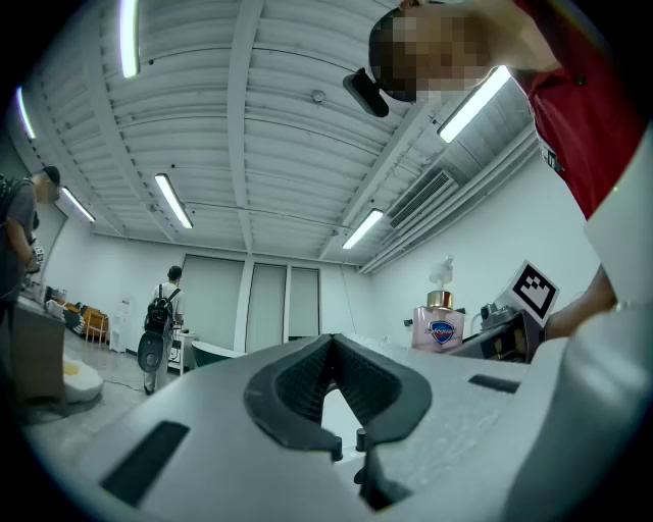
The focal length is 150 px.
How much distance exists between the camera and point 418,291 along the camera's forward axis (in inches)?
115.46

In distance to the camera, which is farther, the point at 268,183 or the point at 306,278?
the point at 306,278

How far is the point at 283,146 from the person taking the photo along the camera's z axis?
1.611 m

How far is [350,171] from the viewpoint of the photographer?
1.997m

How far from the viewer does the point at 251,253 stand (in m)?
3.605

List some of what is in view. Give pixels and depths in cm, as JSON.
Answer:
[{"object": "bottle", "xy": [438, 327], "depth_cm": 15.9}]

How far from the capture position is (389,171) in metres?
1.950

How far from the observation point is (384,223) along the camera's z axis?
3.052m

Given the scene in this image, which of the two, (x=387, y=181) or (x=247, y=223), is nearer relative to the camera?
(x=387, y=181)

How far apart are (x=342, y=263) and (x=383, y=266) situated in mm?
1147

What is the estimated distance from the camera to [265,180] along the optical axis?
2057 mm

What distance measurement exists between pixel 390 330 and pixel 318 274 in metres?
2.353

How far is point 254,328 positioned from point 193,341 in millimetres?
1318

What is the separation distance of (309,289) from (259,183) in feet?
9.019

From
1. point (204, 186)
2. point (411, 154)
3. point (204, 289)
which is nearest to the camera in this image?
point (411, 154)

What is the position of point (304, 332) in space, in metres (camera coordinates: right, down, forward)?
(-0.546, 1.734, 3.447)

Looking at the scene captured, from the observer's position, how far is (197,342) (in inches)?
88.04

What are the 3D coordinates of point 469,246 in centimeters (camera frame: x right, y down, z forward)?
(236.1, -23.4, 201.8)
